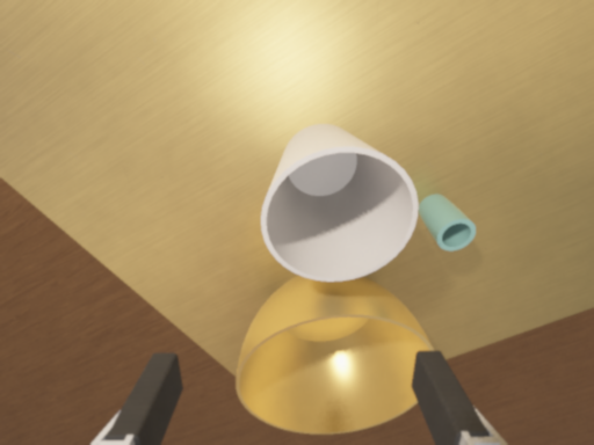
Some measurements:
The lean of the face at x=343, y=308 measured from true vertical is 0°.
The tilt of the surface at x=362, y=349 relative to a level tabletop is 60°.
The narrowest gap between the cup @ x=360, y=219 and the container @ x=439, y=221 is 60 millimeters.
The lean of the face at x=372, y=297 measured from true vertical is 8°.
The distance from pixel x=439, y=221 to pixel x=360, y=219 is 70 millimeters.
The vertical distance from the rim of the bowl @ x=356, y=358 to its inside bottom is 85 millimeters.
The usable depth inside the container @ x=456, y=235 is 43 millimeters.
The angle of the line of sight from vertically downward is 32°.
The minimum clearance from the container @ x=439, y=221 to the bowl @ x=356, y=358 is 57 millimeters.
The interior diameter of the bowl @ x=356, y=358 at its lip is 166 millimeters.
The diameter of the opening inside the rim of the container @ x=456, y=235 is 23 millimeters.
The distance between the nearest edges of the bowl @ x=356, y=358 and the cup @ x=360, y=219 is 34 millimeters.
